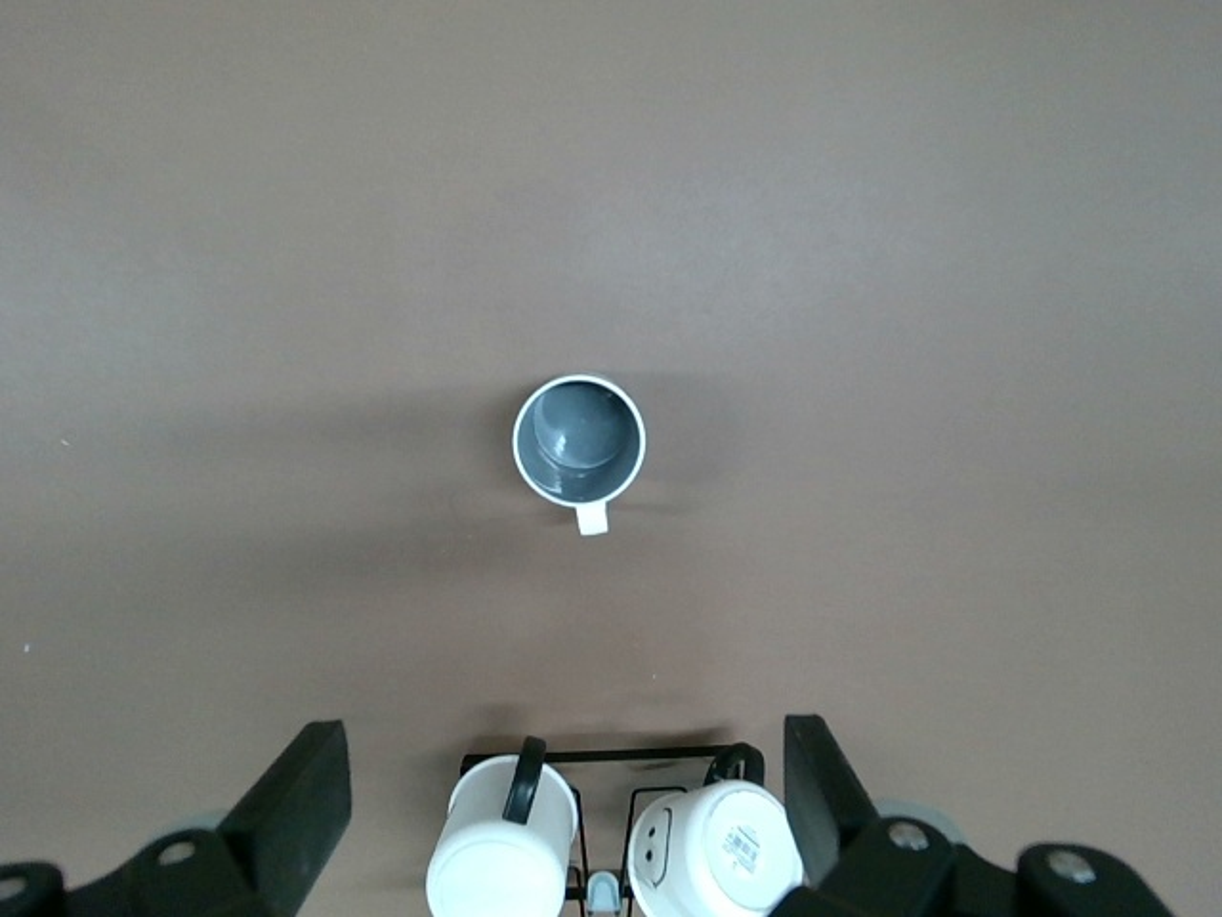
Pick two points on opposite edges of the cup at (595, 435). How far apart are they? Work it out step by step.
Actual size: about 9.7 cm
Opposite edges: (539, 494), (629, 400)
Size in the image = sqrt((629 - 539)^2 + (494 - 400)^2) = 130 px
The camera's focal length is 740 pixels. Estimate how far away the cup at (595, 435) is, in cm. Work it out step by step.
Distance = focal length * actual size / size in the image = 740 * 9.7 / 130 = 55.2 cm
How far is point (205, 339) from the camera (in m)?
0.539
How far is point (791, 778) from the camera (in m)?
0.144
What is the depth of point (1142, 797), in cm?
62.8
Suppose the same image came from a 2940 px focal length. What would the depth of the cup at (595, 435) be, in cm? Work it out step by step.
Distance = focal length * actual size / size in the image = 2940 * 9.7 / 130 = 219.4 cm
